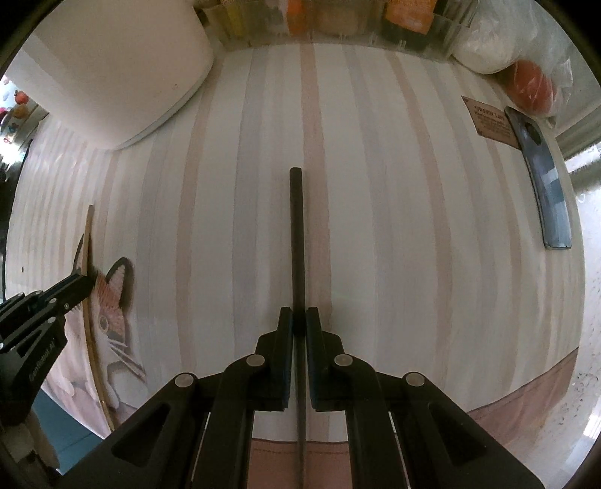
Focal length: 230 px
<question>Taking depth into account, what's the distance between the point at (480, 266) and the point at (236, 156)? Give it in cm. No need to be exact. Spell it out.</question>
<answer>Nineteen centimetres</answer>
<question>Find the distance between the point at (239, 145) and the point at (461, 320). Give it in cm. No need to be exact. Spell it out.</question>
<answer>Nineteen centimetres</answer>
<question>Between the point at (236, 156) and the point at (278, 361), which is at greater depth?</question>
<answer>The point at (236, 156)</answer>
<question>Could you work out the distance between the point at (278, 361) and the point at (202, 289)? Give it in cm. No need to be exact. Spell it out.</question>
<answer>Eight centimetres</answer>
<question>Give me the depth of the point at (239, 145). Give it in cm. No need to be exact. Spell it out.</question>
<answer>Fourteen centimetres</answer>
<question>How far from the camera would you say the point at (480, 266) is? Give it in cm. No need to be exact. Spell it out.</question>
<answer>Thirteen centimetres</answer>
